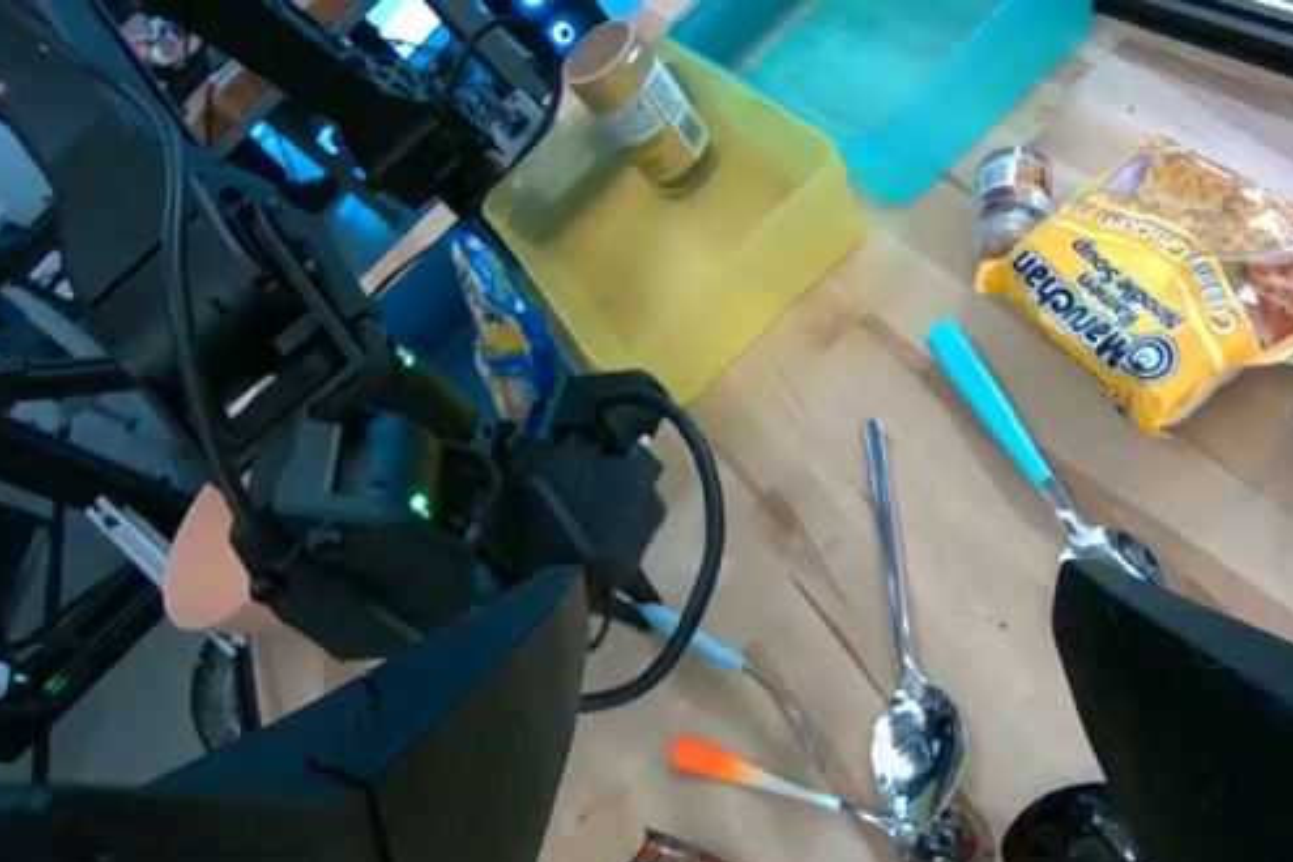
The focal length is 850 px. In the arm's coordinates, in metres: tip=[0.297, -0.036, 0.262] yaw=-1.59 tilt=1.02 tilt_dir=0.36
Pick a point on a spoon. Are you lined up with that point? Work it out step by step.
Spoon: pixel (915, 753)
Going straight down, the gripper lands at: (1176, 850)
Offset right in the picture ~ -0.088 m
Offset up in the picture ~ 0.040 m
Picture right, in the arm's axes = (cos(yaw), sin(yaw)) = (cos(-1.59), sin(-1.59)) = (-0.019, -1.000)
Picture up, in the arm's axes = (-sin(yaw), cos(yaw)) = (1.000, -0.019)
Move = offset right * picture right + offset up * picture up = -0.088 * (-0.019, -1.000) + 0.040 * (1.000, -0.019) = (0.042, 0.087) m
New position = tip + move = (0.297, -0.036) + (0.042, 0.087) = (0.339, 0.051) m
Distance to move = sqrt(0.042**2 + 0.087**2) = 0.097 m
Lined up (within 0.02 m)? 0.097 >= 0.02, so no
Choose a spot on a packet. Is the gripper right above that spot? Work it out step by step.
Packet: pixel (1184, 278)
Going straight down, the gripper lands at: (1176, 850)
Offset right in the picture ~ 0.062 m
Offset up in the picture ~ 0.216 m
Picture right, in the arm's axes = (cos(yaw), sin(yaw)) = (cos(-1.59), sin(-1.59)) = (-0.019, -1.000)
Picture up, in the arm's axes = (-sin(yaw), cos(yaw)) = (1.000, -0.019)
Move = offset right * picture right + offset up * picture up = 0.062 * (-0.019, -1.000) + 0.216 * (1.000, -0.019) = (0.215, -0.066) m
New position = tip + move = (0.297, -0.036) + (0.215, -0.066) = (0.512, -0.102) m
Distance to move = sqrt(0.215**2 + (-0.066)**2) = 0.225 m
Lined up (within 0.02 m)? 0.225 >= 0.02, so no
